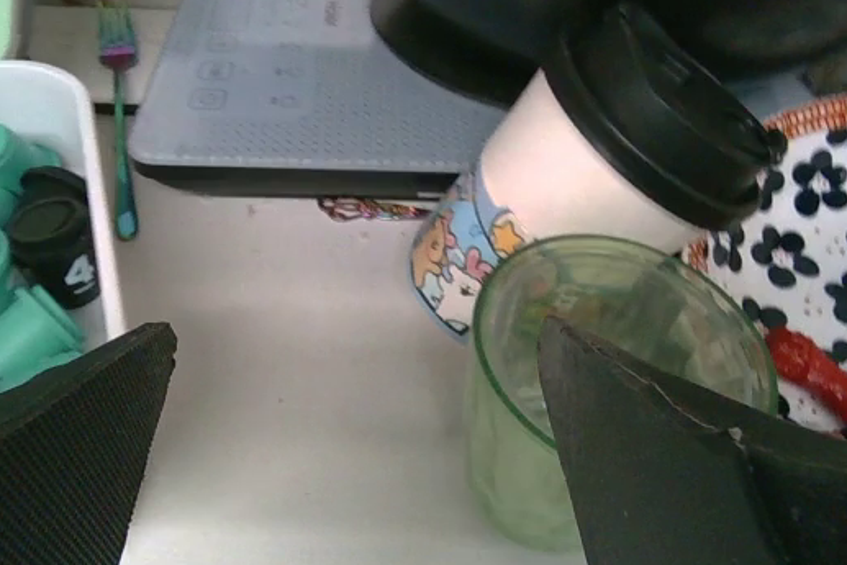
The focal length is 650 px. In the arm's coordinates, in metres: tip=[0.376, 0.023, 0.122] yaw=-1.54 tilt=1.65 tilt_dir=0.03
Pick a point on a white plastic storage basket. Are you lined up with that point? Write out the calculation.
White plastic storage basket: at (43, 102)
Going straight down, the gripper lands at: (335, 530)
Gap right in the image ≈ -0.144 m
Gap up in the image ≈ 0.182 m
Image right, in the arm's axes = (cos(yaw), sin(yaw)) = (cos(-1.54), sin(-1.54)) = (0.031, -1.000)
Image up, in the arm's axes = (-sin(yaw), cos(yaw)) = (1.000, 0.031)
Move = gap right * image right + gap up * image up = -0.144 * (0.031, -1.000) + 0.182 * (1.000, 0.031) = (0.178, 0.150) m
Goal = tip + move = (0.376, 0.023) + (0.178, 0.150) = (0.554, 0.173) m
Length of the move = sqrt(0.178^2 + 0.150^2) = 0.233 m
Lined up (within 0.02 m)? 0.233 >= 0.02, so no
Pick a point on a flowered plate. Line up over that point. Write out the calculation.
Flowered plate: at (797, 264)
Going straight down, the gripper lands at: (335, 530)
Gap right in the image ≈ 0.191 m
Gap up in the image ≈ 0.092 m
Image right, in the arm's axes = (cos(yaw), sin(yaw)) = (cos(-1.54), sin(-1.54)) = (0.031, -1.000)
Image up, in the arm's axes = (-sin(yaw), cos(yaw)) = (1.000, 0.031)
Move = gap right * image right + gap up * image up = 0.191 * (0.031, -1.000) + 0.092 * (1.000, 0.031) = (0.098, -0.188) m
Goal = tip + move = (0.376, 0.023) + (0.098, -0.188) = (0.474, -0.165) m
Length of the move = sqrt(0.098^2 + (-0.188)^2) = 0.212 m
Lined up already (within 0.02 m)? 0.212 >= 0.02, so no
